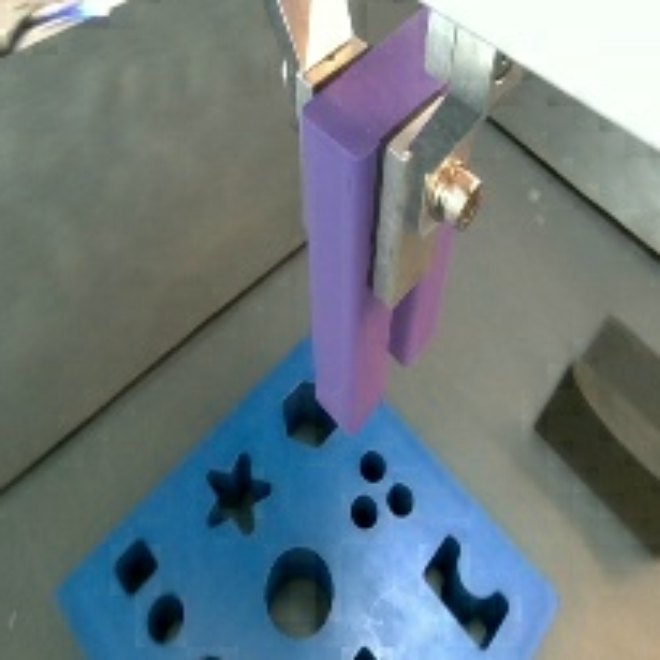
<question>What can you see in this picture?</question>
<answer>A metal gripper is holding a purple block above a blue board with holes of various shapes, and a dark block sits off to the right on a grey surface.</answer>
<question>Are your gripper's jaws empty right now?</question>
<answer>No, they are holding something.</answer>
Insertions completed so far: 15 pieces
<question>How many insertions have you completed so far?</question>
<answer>I have completed 15 insertions so far.</answer>
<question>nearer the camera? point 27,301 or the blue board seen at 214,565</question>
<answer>blue board seen at 214,565</answer>
